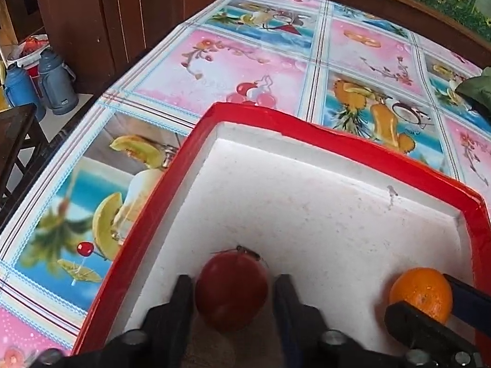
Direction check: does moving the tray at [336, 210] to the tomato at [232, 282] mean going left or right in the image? left
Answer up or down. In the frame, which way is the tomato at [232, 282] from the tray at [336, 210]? down
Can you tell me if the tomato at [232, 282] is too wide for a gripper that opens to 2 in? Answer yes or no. No
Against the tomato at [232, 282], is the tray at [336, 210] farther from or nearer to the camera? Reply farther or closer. farther
